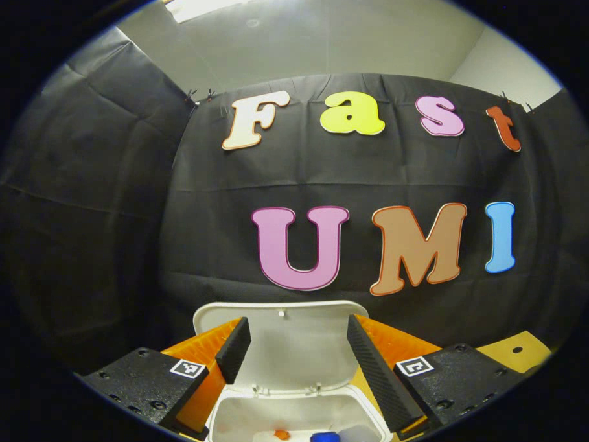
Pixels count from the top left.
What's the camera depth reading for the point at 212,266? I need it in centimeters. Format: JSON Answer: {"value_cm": 68.8}
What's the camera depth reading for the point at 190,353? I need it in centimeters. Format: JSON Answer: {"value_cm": 8.1}
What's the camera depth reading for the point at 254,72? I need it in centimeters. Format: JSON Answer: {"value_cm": 146.1}
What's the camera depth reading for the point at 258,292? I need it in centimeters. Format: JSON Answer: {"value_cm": 64.9}
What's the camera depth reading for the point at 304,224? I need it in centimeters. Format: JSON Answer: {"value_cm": 61.8}
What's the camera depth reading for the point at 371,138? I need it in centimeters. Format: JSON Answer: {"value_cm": 59.3}
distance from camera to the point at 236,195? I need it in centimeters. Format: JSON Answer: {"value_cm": 68.1}
